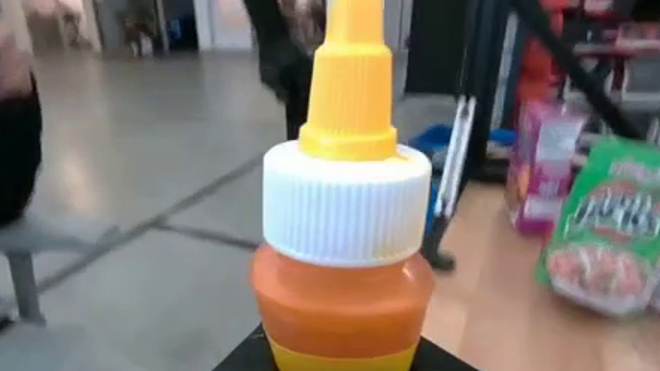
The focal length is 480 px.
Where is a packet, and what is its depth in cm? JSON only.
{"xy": [639, 191], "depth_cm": 35.4}
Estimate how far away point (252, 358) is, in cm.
8.3
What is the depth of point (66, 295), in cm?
199.7
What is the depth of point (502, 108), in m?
0.66
